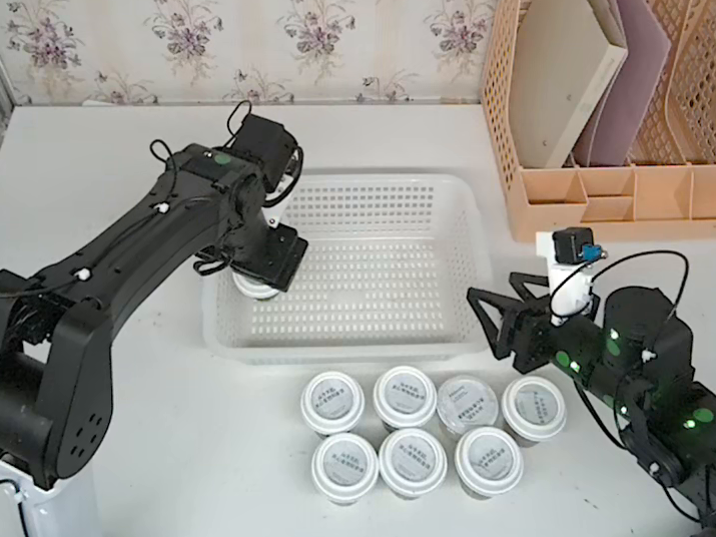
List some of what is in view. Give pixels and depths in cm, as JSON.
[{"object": "beige folder", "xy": [564, 36], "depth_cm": 101.3}, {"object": "peach plastic file organizer", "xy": [605, 74], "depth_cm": 90.1}, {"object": "purple folder", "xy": [608, 140], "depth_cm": 106.5}]
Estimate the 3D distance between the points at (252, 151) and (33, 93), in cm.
67.7
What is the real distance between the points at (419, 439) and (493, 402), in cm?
10.3
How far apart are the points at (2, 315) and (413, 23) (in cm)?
83.1
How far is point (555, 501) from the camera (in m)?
0.830
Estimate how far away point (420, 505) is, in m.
0.831
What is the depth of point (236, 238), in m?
0.742
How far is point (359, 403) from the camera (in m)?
0.827
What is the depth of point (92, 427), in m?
0.508
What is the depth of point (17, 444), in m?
0.492
